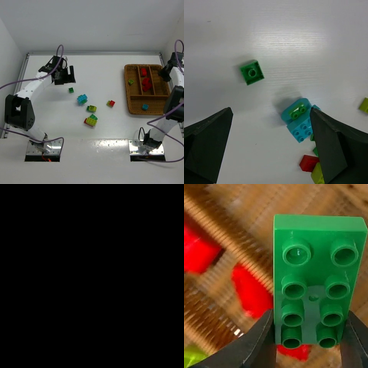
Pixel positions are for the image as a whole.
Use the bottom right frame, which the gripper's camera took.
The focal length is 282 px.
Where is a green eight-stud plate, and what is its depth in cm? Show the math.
Location: (316, 278)
Edges: (273, 281), (355, 283)
Apparent size = √((355 − 273)² + (283 − 281)²) = 82 px
Real size ≈ 3.3 cm
Distance from the camera = focal length × real size ÷ apparent size = 282 × 3.3 ÷ 82 = 11.3 cm
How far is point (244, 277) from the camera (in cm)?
24.3
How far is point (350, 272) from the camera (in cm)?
11.1
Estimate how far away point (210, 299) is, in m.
0.289
